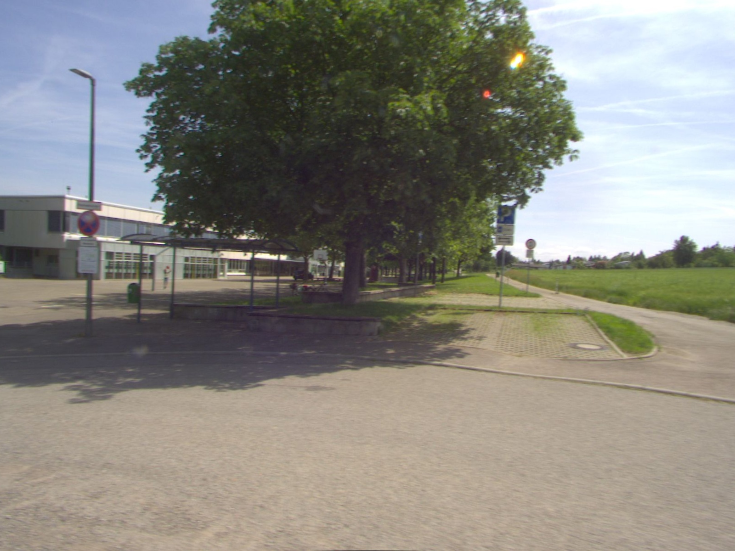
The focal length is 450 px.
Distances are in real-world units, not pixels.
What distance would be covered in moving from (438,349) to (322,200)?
3.89 m

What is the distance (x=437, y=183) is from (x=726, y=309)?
37.1ft

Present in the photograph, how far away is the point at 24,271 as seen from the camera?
4962 centimetres

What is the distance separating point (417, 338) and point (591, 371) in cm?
400

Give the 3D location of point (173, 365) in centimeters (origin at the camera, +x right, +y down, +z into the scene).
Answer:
(-344, 154, 799)

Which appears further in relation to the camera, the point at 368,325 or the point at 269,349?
the point at 368,325

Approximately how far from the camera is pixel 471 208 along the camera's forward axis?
48.3 ft

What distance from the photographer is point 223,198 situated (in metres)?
10.8

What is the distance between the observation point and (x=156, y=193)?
12.5 meters

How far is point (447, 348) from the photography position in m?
9.33

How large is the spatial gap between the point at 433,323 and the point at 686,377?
6.43 m

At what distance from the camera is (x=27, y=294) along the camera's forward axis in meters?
22.9

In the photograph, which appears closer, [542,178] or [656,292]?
[542,178]

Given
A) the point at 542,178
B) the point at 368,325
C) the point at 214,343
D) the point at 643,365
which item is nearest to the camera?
the point at 643,365

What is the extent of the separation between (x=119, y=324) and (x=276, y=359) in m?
7.32

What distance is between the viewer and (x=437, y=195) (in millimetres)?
11339

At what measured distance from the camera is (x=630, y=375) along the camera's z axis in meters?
7.04

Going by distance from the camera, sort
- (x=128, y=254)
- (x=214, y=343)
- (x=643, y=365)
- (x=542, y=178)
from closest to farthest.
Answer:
1. (x=643, y=365)
2. (x=214, y=343)
3. (x=542, y=178)
4. (x=128, y=254)

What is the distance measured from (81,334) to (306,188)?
6573 millimetres

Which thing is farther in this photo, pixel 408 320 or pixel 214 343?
pixel 408 320

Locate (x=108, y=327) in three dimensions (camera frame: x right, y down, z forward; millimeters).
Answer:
(-7176, 1386, 12461)

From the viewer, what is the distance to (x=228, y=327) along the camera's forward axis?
12.8m

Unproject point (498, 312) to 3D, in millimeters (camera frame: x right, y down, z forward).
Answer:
(4287, 1163, 14757)
